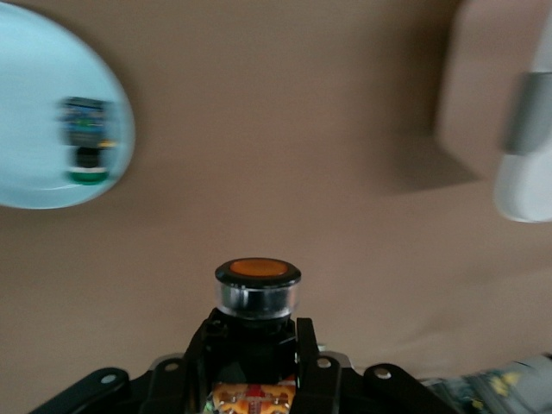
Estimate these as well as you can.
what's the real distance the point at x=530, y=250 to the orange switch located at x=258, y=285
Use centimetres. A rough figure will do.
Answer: 67 cm
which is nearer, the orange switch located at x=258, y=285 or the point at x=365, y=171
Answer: the orange switch located at x=258, y=285
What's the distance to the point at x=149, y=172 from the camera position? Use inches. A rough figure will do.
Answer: 14 in
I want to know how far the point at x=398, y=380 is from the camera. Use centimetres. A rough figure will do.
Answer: 10 cm
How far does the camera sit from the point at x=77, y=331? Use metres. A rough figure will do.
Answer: 0.46 m
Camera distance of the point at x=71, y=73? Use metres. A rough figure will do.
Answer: 0.30 m
